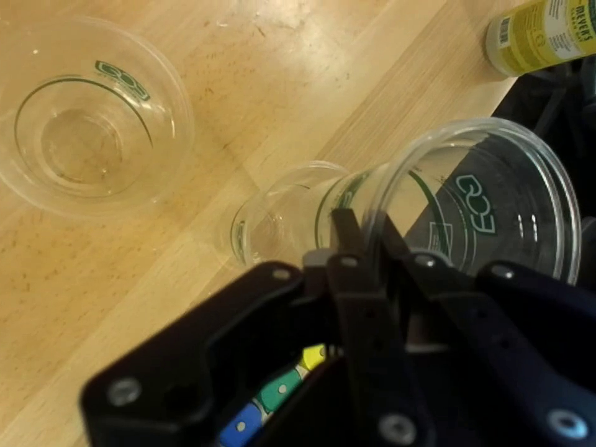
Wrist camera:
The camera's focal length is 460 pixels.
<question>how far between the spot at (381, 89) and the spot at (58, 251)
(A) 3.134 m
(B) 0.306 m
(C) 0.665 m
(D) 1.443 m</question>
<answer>(B) 0.306 m</answer>
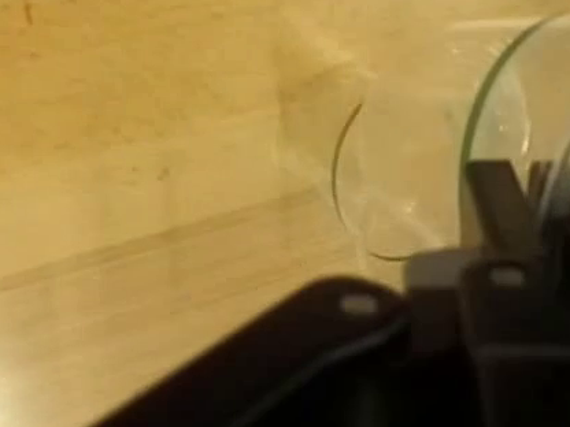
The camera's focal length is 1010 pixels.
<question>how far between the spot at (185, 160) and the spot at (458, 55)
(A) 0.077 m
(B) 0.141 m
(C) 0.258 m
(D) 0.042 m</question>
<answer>(B) 0.141 m</answer>
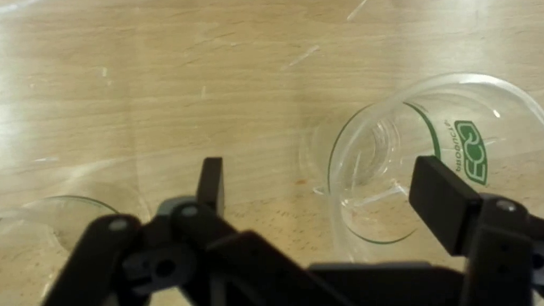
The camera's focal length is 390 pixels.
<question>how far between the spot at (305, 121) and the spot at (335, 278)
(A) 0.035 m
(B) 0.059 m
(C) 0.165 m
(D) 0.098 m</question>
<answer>(C) 0.165 m</answer>
